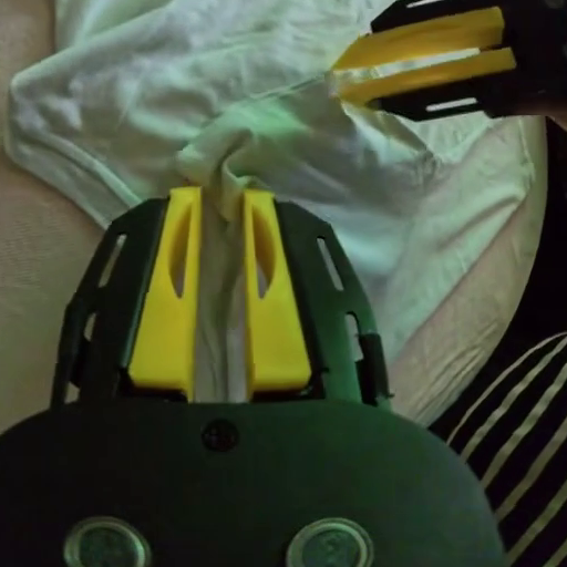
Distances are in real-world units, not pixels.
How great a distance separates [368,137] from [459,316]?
24.5 cm

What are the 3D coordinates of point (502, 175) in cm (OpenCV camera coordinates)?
(29.7, -11.8, 34.9)

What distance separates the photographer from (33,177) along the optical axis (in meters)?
0.121

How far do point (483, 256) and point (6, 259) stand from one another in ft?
1.493

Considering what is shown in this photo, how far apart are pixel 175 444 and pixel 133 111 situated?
0.153 m

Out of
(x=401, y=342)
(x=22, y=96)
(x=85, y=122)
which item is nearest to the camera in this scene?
(x=22, y=96)

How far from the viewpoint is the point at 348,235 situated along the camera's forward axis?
0.763ft

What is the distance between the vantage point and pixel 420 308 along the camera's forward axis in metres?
0.294

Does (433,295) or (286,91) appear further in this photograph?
(433,295)

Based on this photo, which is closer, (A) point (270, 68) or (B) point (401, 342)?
(A) point (270, 68)

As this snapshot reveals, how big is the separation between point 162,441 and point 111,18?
19.7cm

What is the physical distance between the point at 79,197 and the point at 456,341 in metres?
0.398

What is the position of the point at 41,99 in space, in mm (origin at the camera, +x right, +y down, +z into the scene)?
(-113, -81, 98)

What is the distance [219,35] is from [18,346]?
0.226 metres

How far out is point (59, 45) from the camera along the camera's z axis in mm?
104

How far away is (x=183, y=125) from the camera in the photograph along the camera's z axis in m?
0.150

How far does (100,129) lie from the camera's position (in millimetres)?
126

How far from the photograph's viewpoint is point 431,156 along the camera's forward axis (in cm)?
24.8

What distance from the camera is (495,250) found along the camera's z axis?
0.368 meters

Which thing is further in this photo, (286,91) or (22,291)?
(286,91)

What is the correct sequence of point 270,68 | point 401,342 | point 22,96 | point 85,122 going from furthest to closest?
point 401,342
point 270,68
point 85,122
point 22,96

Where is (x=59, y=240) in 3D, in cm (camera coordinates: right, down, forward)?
(-11.9, -1.7, 13.7)

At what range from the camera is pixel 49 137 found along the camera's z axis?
11.3 cm
